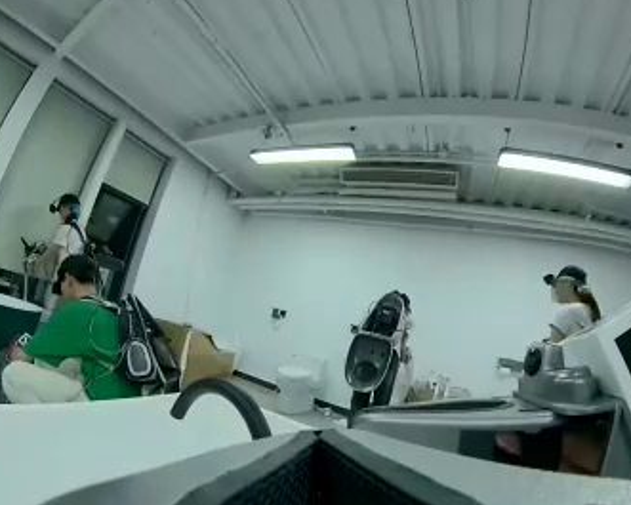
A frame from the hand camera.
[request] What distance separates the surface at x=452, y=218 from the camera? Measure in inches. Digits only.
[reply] 134.2
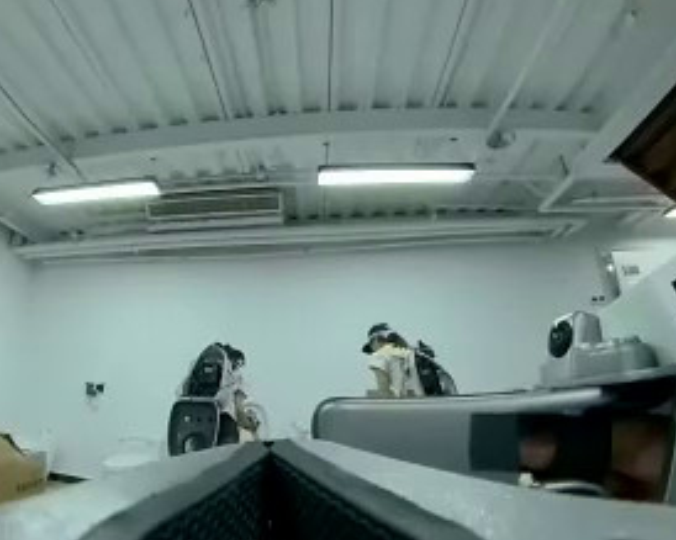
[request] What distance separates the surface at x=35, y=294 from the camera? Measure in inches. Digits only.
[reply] 137.8
